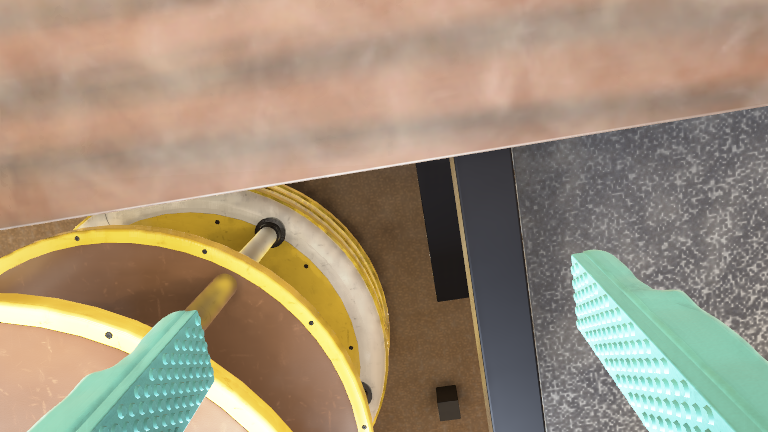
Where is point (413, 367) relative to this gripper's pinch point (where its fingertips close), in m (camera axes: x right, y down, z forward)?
(0.057, 0.265, 1.013)

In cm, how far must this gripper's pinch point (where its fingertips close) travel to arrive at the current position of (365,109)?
18.7

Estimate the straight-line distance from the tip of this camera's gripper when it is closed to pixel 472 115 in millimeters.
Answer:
191

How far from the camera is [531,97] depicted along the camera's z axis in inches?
13.47

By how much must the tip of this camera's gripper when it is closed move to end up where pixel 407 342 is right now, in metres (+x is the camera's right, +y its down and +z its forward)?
(0.045, 0.214, 1.002)

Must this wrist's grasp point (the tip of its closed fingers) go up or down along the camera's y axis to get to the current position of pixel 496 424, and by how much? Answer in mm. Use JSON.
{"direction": "down", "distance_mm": 128}

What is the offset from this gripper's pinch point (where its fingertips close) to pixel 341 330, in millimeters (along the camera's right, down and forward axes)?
(-68, 150, 784)

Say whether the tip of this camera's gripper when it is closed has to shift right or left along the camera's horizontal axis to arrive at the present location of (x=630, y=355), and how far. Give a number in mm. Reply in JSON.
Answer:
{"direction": "right", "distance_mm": 53}

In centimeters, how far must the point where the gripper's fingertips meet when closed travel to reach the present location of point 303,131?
19.1

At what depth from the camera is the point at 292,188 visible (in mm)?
1057

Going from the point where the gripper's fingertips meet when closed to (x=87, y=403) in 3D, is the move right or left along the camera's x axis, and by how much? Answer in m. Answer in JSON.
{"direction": "left", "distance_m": 0.064}

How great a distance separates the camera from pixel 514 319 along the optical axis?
17.56 inches

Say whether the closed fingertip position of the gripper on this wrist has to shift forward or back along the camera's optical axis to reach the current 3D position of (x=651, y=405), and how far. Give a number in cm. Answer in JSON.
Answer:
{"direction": "back", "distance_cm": 6.0}

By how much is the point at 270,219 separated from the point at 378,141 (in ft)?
1.978

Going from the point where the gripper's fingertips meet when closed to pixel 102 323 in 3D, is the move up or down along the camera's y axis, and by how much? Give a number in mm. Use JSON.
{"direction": "down", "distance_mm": 52}

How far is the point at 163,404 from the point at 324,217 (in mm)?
881

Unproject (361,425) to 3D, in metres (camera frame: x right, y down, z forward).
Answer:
(-0.027, 0.252, 0.735)

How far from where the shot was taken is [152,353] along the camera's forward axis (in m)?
0.155

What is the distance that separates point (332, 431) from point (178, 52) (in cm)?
53.1

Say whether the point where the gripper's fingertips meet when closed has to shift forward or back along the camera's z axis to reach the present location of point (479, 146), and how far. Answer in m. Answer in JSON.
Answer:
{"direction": "forward", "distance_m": 0.166}
